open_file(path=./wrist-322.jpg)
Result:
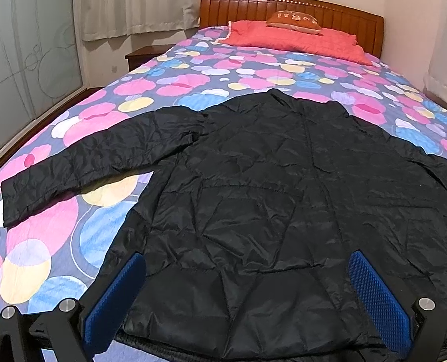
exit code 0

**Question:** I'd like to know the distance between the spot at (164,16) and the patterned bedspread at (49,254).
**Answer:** approx. 199.9 centimetres

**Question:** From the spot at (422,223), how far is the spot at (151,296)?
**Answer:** approx. 36.9 centimetres

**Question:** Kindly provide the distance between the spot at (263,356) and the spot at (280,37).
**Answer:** approx. 154.0 centimetres

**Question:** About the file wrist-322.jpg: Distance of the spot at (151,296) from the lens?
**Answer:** approx. 19.9 centimetres

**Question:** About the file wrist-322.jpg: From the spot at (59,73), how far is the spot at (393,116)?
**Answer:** approx. 250.4 centimetres

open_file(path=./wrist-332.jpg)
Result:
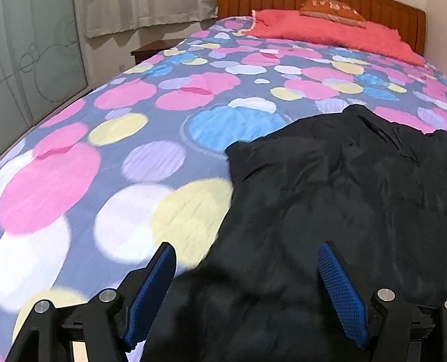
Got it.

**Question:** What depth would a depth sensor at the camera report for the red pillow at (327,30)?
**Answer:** approx. 95.8 centimetres

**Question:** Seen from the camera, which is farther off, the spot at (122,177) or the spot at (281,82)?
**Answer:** the spot at (281,82)

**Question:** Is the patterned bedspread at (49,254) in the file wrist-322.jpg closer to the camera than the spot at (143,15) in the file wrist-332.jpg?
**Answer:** yes

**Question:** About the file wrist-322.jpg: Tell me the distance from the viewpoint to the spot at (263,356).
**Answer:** approx. 15.9 centimetres

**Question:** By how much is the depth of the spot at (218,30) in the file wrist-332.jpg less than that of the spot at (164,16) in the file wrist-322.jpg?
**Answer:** 48.9 centimetres

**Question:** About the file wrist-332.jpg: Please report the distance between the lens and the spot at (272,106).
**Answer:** approx. 39.4 centimetres

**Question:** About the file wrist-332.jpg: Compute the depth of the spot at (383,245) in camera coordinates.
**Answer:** approx. 14.9 centimetres

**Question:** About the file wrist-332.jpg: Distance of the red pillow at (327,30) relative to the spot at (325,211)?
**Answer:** approx. 116.9 centimetres

